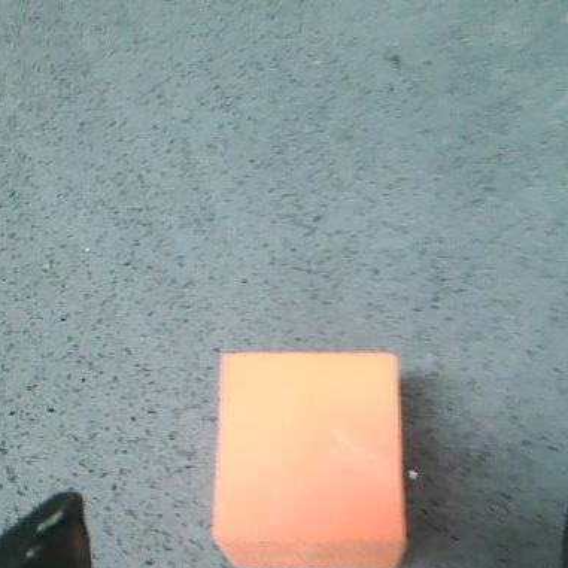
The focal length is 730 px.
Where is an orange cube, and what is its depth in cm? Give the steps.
Position in the image: (307, 491)
Endpoints: (219, 459), (402, 462)
Span in pixels = √((402 - 219)² + (462 - 459)²) = 183 px
Real span ≈ 5.8 cm
Distance from the camera = focal length × real span / span in pixels = 730 × 5.8 / 183 = 23.1 cm
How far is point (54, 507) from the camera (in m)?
0.103
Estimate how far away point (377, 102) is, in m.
0.382
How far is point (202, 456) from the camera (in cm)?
29.6
